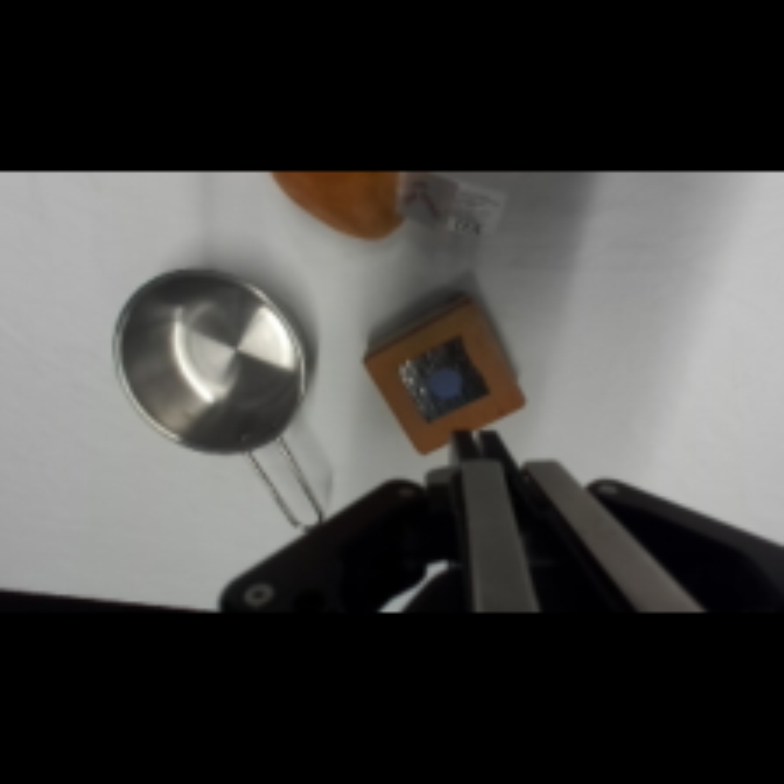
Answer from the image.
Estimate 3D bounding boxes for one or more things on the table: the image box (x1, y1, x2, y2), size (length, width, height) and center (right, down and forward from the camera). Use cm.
- stainless steel saucepan: [116, 270, 322, 528]; [18.6, 12.5, 4.7]; [-10.8, -0.7, 33.0] cm

